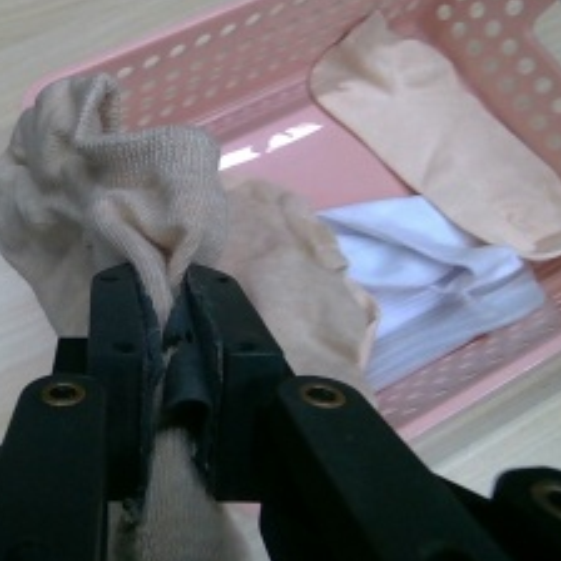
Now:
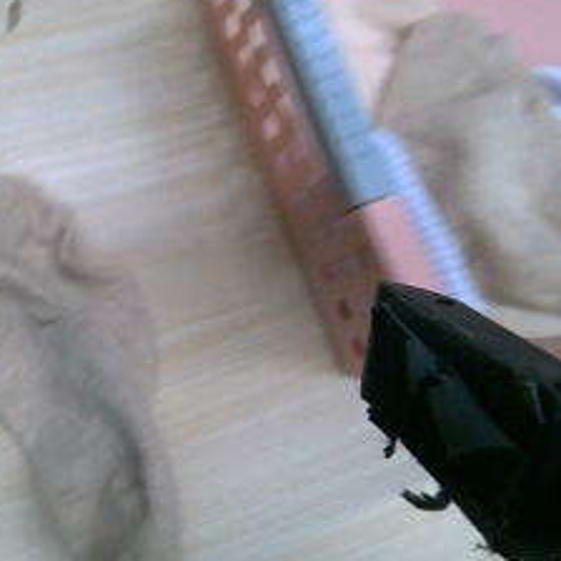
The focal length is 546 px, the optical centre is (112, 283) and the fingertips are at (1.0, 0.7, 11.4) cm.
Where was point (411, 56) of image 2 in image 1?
[228, 222]
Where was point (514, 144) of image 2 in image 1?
[292, 289]
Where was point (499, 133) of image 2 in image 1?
[281, 283]
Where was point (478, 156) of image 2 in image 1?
[266, 304]
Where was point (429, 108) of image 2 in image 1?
[237, 264]
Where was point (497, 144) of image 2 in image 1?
[280, 291]
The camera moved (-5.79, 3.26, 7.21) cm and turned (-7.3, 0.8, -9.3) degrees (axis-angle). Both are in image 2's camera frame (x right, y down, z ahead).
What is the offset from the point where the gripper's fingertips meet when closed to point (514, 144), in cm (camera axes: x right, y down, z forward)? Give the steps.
In image 1: (292, 289)
Lens distortion: small
With the camera's turn undone = (292, 289) rotated by (7.3, -0.8, 9.3) degrees = (287, 248)
Parallax in x = 287 - 514 = -227 px
Pixels from centre = 287 - 112 = 175 px
Depth = (focal length * move right - pixels from centre * move ahead) / parallax = (546 * (-5.79) - 175 * 7.21) / (-227) = (-3161.34 - 1261.75) / (-227) = -4423.09 / (-227) = 19.5 cm
Right of the camera ≈ 14.5 cm
Down from the camera ≈ -5.1 cm
From the fingertips = (right, down, depth) - fingertips = (14.5, -5.1, 19.5) - (1.0, 0.7, 11.4) = (13.5, -5.8, 8.1) cm
Would closing now pinch that exact spot? no
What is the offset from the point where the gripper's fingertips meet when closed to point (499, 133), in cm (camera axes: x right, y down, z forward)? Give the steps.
In image 1: (281, 283)
Lens distortion: small
With the camera's turn undone = (281, 283) rotated by (7.3, -0.8, 9.3) degrees = (277, 240)
Parallax in x = 277 - 499 = -222 px
Pixels from centre = 277 - 112 = 165 px
Depth = (focal length * move right - pixels from centre * move ahead) / parallax = (546 * (-5.79) - 165 * 7.21) / (-222) = (-3161.34 - 1189.65) / (-222) = -4350.99 / (-222) = 19.6 cm
Right of the camera ≈ 14.1 cm
Down from the camera ≈ -5.4 cm
From the fingertips = (right, down, depth) - fingertips = (14.1, -5.4, 19.6) - (1.0, 0.7, 11.4) = (13.1, -6.1, 8.2) cm
Would closing now pinch that exact spot? no
